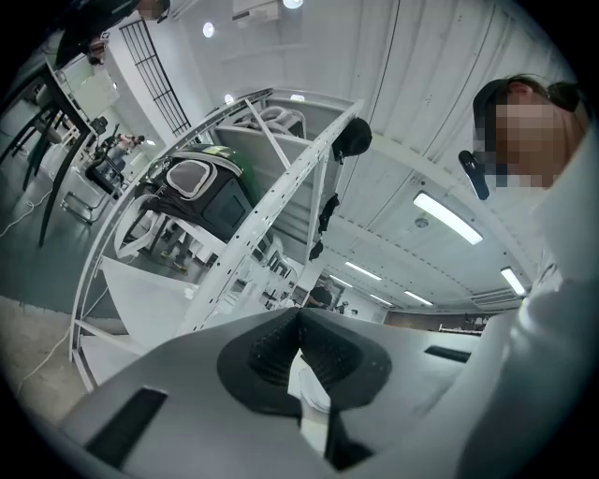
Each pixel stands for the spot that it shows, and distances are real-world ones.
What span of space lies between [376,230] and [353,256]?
174.2 cm

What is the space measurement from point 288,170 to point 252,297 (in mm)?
2121

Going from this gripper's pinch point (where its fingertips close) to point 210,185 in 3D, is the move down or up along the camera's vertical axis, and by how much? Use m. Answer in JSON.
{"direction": "up", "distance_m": 0.190}

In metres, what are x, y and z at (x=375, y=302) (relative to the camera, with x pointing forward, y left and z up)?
(4.783, -2.938, -2.431)

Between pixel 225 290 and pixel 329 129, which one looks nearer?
pixel 225 290

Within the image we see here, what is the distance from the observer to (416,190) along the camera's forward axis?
5.201ft

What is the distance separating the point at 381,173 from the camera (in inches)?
67.72

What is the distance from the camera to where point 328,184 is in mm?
1051

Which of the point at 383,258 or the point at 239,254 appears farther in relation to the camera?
the point at 383,258

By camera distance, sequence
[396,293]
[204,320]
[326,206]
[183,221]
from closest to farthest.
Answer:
[204,320]
[183,221]
[326,206]
[396,293]

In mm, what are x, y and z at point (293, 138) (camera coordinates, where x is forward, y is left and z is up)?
(427, 20, 347)

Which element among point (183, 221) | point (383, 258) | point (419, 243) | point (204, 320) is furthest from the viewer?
point (383, 258)

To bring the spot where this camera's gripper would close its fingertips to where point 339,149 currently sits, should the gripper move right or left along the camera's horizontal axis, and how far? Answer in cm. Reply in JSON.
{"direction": "right", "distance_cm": 15.3}

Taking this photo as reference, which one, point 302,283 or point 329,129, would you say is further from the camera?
point 302,283

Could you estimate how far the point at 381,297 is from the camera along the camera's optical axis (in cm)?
484.9

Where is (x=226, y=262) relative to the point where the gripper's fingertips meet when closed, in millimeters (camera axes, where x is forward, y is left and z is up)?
(114, 130, 14)

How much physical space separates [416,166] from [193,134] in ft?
6.387

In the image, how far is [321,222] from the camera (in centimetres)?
122.6

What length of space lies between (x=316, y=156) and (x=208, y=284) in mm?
389

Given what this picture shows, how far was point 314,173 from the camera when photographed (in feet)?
1.603

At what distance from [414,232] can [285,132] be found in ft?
9.375

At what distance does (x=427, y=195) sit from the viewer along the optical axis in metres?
1.238

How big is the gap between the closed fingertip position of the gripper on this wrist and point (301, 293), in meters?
5.505

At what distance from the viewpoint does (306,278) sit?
17.353 feet

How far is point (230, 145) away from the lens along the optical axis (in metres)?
0.581

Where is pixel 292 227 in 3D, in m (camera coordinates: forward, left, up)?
(1.122, 0.053, 0.093)

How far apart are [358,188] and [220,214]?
2304 millimetres
